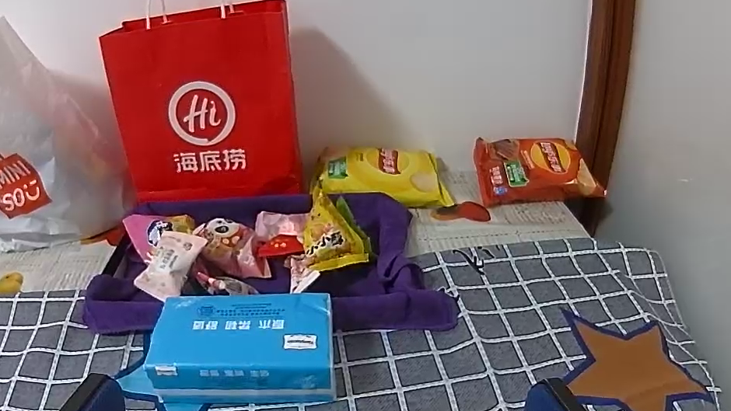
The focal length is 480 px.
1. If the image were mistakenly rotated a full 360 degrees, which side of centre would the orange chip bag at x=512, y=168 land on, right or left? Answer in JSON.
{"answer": "right"}
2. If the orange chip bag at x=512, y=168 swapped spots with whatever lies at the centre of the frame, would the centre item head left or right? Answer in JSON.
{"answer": "right"}
